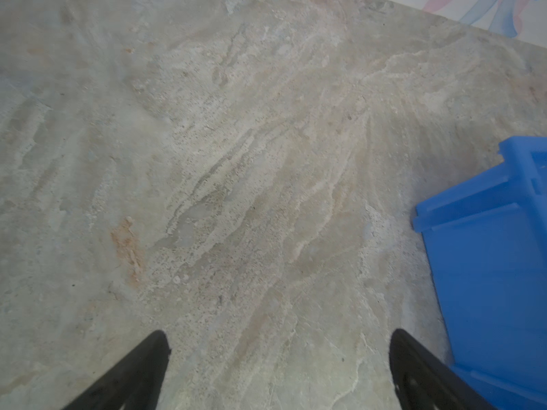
Ranking the spot at pixel 91,376 and the spot at pixel 385,23 by depth, the farther comes out as the spot at pixel 385,23.
Of the two, the spot at pixel 398,199 and the spot at pixel 358,304, the farther is the spot at pixel 398,199.
The distance between the lens and the spot at pixel 272,70 is 28 centimetres.
